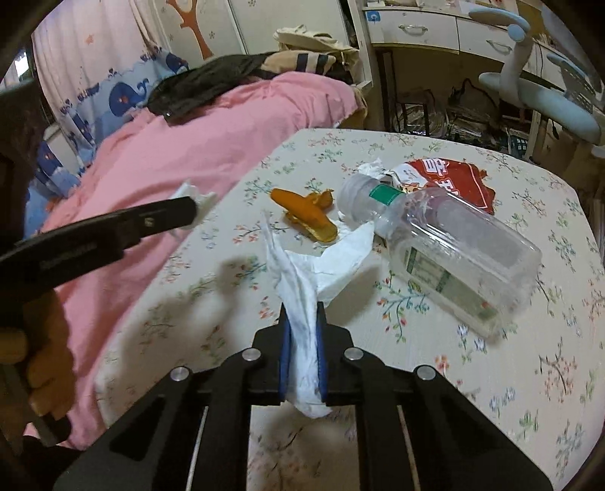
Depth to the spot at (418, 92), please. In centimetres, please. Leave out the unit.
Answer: 110.2
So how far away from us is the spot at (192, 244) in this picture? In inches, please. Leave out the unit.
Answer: 9.6
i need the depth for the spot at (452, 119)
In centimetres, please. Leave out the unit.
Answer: 96.2
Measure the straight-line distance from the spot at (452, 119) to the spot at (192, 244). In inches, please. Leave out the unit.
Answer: 56.7
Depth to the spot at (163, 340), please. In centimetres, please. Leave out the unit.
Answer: 17.2
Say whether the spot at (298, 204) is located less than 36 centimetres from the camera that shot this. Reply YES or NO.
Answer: YES
